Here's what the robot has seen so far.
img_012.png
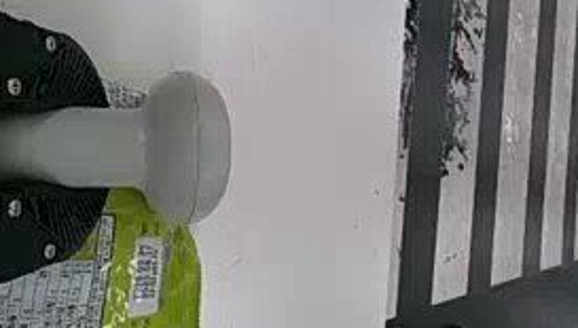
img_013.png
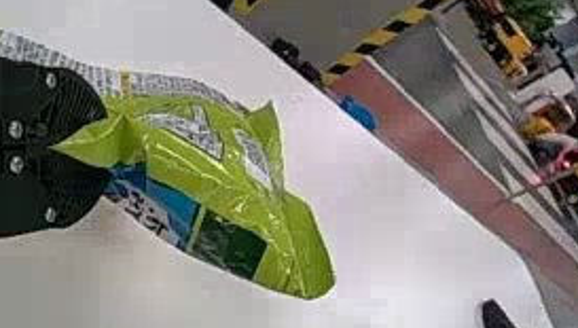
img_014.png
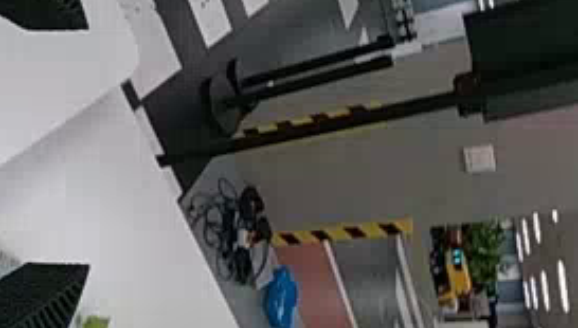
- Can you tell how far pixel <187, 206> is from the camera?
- 2.01m
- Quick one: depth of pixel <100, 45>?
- 0.48m
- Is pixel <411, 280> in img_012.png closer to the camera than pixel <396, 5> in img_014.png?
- yes
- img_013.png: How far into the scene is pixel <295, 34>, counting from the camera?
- 2.35m
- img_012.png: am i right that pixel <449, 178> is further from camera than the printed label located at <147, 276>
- yes
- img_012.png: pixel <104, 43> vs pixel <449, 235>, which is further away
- pixel <449, 235>
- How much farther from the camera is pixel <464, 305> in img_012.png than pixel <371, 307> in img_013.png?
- 2.08m
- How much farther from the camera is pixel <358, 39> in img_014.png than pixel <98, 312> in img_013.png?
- 7.17m
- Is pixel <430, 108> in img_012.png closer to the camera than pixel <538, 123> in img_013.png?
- yes
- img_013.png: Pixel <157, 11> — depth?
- 0.44m
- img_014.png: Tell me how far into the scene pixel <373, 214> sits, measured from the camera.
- 2.44m
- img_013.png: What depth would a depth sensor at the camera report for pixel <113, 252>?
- 0.29m
